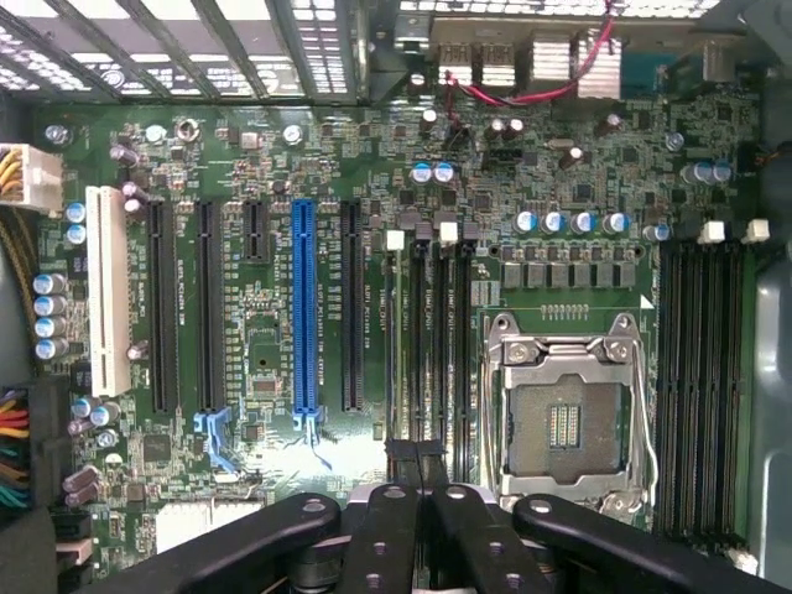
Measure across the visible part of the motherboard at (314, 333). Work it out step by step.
Physical size: about 27.1 cm
Endpoints: (48, 341), (660, 323)
Apparent size = sqrt((660 - 48)^2 + (341 - 323)^2) = 612 px
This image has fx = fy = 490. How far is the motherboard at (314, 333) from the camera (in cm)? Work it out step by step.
Depth = focal length * physical size / apparent size = 490 * 27.1 / 612 = 21.7 cm
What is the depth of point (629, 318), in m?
0.223
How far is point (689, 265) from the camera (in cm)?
21.8
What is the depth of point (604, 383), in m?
0.221
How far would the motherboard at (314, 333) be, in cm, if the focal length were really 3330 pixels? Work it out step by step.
Depth = focal length * physical size / apparent size = 3330 * 27.1 / 612 = 147.5 cm
